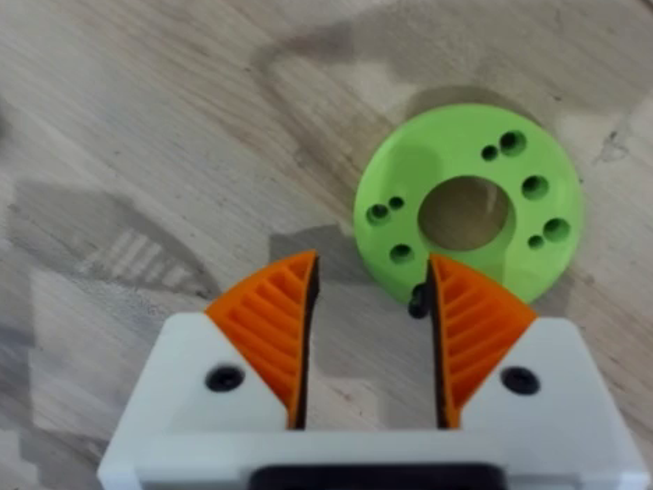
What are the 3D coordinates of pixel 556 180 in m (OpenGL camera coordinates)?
(0.085, 0.024, -0.184)

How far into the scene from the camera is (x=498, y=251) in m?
0.203

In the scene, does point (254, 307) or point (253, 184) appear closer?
point (254, 307)

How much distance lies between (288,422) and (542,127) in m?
0.152

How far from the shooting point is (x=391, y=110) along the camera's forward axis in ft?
0.666

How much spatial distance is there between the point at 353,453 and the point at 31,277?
22.3 centimetres

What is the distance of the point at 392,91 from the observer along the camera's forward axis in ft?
0.657

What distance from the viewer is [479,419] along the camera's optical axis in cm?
10.5

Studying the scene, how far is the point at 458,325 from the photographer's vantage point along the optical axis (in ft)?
0.448

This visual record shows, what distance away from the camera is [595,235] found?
0.677 ft

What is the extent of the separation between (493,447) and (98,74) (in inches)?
8.20

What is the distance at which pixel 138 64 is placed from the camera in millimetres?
214

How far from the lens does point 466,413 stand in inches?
4.16

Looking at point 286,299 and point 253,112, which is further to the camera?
point 253,112

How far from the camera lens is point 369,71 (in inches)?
7.84

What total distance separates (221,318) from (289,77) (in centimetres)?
11.0

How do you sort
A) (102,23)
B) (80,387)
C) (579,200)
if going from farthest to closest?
(80,387)
(102,23)
(579,200)

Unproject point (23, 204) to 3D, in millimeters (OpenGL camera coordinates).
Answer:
(-141, 19, -246)

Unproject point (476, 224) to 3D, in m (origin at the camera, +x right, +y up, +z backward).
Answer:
(0.063, 0.009, -0.211)

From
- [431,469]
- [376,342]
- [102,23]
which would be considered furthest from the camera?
[376,342]

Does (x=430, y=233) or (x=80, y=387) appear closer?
(x=430, y=233)

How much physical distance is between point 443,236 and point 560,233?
0.047m
